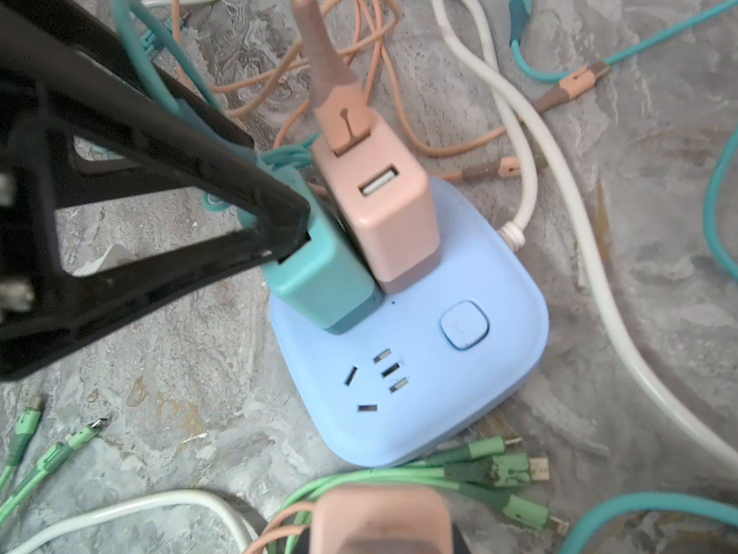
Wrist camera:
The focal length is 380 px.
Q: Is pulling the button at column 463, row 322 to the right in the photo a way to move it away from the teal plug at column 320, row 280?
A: Yes.
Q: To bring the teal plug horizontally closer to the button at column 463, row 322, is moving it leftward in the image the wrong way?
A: Yes.
